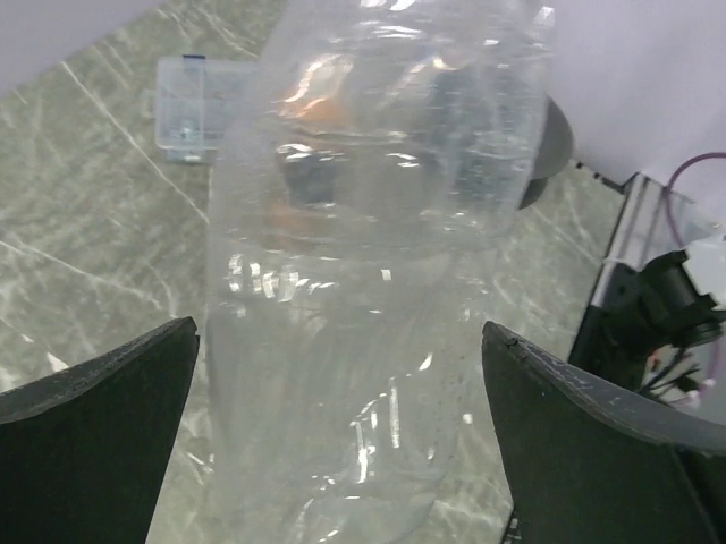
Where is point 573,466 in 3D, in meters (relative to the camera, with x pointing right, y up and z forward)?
(0.037, -0.035, 0.087)

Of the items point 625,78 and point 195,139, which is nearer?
point 195,139

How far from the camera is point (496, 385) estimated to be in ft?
0.439

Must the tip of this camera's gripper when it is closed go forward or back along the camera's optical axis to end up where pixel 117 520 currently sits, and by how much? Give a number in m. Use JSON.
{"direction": "back", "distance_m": 0.047}

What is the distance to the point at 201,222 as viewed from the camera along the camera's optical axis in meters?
0.533

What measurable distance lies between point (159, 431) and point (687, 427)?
11.4cm

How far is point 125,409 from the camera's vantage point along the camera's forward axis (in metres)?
0.104

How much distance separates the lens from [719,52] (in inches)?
22.80

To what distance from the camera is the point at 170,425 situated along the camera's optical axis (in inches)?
5.12

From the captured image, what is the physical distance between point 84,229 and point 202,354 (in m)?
0.185

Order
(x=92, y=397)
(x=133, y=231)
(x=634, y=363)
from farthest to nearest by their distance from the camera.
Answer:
(x=634, y=363) → (x=133, y=231) → (x=92, y=397)

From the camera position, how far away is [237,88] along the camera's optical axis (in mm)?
590

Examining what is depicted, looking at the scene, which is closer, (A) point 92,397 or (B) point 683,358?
(A) point 92,397

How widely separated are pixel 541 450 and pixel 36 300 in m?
0.491

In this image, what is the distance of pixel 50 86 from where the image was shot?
577mm

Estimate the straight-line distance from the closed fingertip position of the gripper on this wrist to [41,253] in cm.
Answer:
45.1

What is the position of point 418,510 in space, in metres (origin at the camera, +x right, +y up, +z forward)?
(0.049, -0.211, 0.431)

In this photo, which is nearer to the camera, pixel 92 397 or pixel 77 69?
pixel 92 397

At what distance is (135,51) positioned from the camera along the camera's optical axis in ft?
2.082

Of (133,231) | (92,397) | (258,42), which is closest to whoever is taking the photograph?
(92,397)

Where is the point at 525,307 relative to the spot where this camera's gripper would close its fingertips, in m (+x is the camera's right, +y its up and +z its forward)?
(0.198, -0.023, 0.424)

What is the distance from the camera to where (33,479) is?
0.246 ft

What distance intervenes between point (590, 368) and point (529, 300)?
0.099 metres

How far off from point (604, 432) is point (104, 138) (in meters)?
0.612

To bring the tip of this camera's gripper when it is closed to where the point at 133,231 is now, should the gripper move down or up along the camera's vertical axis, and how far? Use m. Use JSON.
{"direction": "up", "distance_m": 0.061}

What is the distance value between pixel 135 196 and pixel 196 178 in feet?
0.227

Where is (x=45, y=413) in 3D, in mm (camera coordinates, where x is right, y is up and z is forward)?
(-51, -23, 78)
